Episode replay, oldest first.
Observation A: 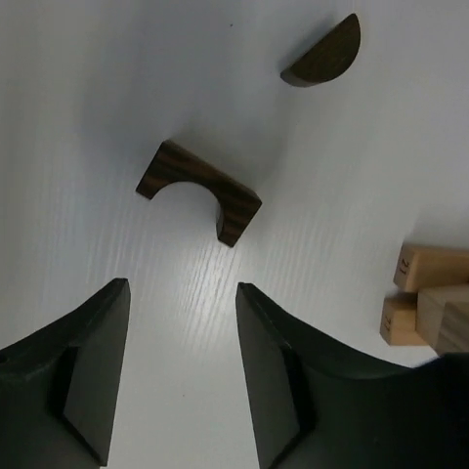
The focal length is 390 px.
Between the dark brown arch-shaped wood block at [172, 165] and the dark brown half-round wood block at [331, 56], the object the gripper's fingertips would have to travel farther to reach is the dark brown half-round wood block.
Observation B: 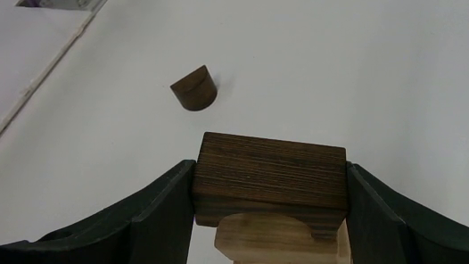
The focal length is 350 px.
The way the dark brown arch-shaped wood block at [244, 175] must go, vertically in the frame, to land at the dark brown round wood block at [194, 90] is up.
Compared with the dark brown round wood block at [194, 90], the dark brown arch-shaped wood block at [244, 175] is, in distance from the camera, closer.
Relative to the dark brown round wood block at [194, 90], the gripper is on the right.
